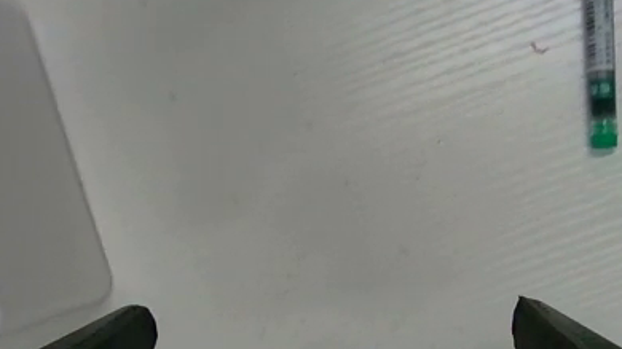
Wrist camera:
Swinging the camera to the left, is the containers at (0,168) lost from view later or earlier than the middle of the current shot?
later
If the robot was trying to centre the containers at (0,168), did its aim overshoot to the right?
yes
